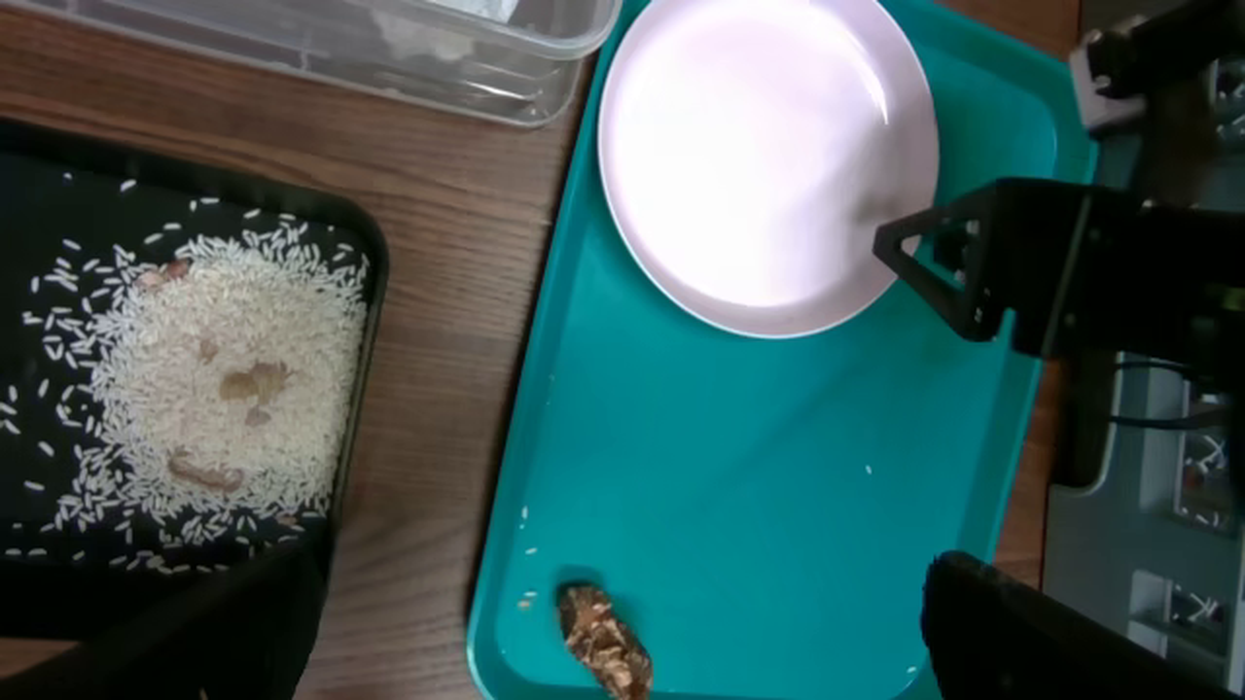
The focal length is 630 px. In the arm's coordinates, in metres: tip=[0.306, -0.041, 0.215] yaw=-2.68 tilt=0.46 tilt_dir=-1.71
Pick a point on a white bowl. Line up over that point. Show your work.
White bowl: pixel (767, 137)
Where the gripper would land: (498, 385)
Error right in the picture ~ 0.136 m
Error up in the picture ~ 0.128 m
Picture right, in the arm's axes = (cos(yaw), sin(yaw)) = (cos(-2.68), sin(-2.68)) = (-0.895, -0.445)
Picture up, in the arm's axes = (-sin(yaw), cos(yaw)) = (0.445, -0.895)
Move = error right * picture right + error up * picture up = 0.136 * (-0.895, -0.445) + 0.128 * (0.445, -0.895) = (-0.065, -0.175) m
Target = tip + move = (0.306, -0.041) + (-0.065, -0.175) = (0.241, -0.216) m
Distance to move = sqrt((-0.065)**2 + (-0.175)**2) = 0.187 m
Lined up to begin with (within 0.02 m)? 0.187 >= 0.02, so no
